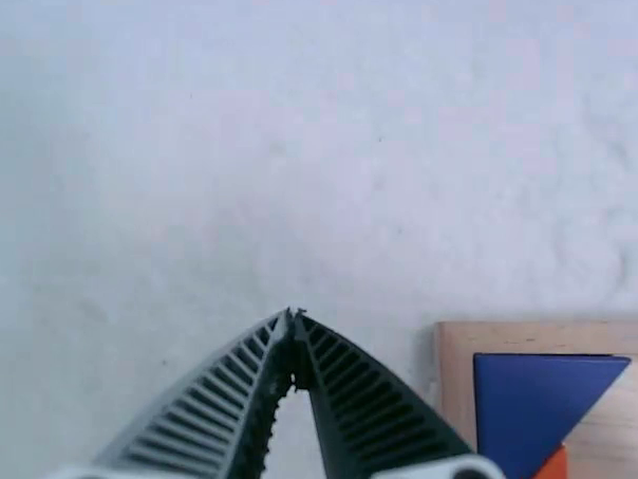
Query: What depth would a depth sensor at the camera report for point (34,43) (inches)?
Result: Approx. 6.9 in
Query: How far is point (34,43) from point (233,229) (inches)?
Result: Approx. 4.0 in
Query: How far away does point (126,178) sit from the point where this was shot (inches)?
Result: Approx. 6.4 in
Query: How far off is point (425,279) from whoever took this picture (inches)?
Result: Approx. 6.2 in
